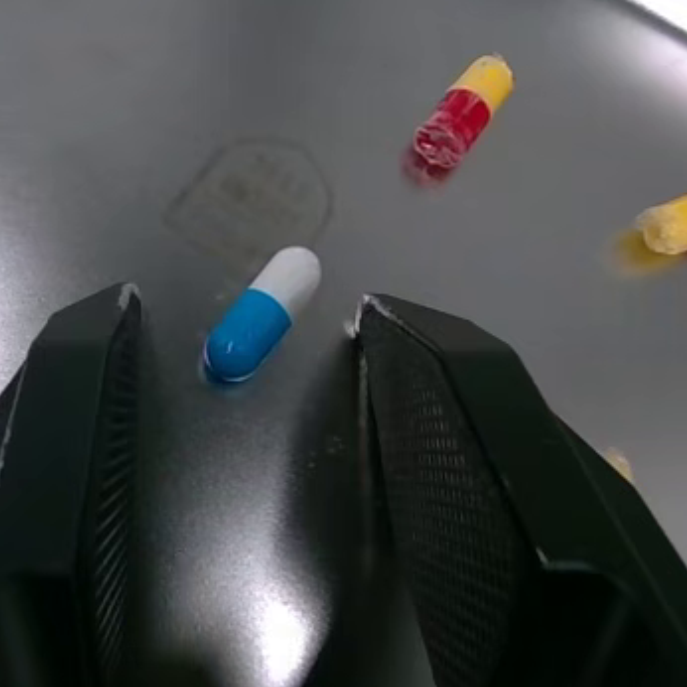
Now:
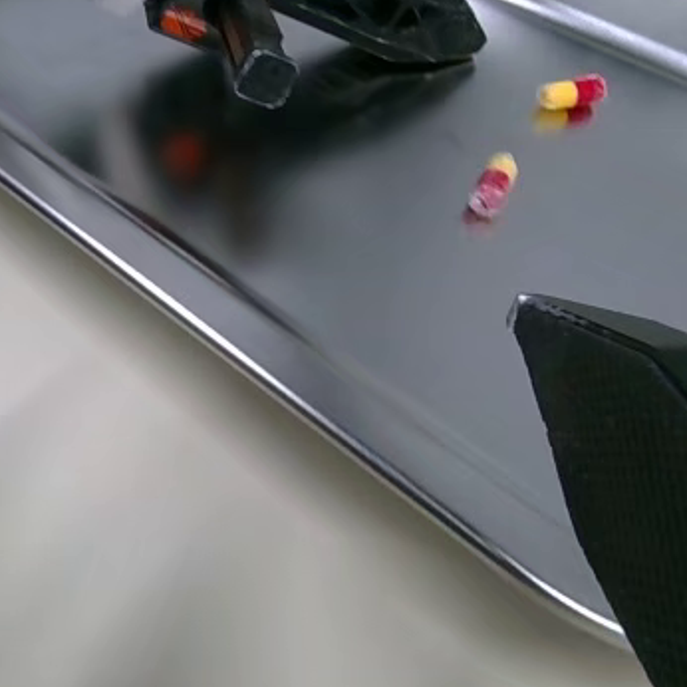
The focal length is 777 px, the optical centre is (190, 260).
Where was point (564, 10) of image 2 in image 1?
out of view
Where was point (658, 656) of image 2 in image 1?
on the gripper
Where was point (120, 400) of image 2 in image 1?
out of view
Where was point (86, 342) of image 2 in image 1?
out of view
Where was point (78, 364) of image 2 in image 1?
out of view
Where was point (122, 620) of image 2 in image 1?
out of view
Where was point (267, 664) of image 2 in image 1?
out of view
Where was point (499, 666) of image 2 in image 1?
out of view
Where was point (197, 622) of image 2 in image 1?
out of view
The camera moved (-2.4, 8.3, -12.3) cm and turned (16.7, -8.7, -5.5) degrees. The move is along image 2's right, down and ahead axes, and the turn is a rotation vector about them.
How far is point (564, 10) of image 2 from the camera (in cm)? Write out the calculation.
Same point in image 1: out of view, so can't triangulate
Depth by eye ~ 25.4 cm
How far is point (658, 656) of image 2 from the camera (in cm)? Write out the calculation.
Same point in image 1: it moves with the camera, so can't triangulate
Depth by eye ~ 7.2 cm
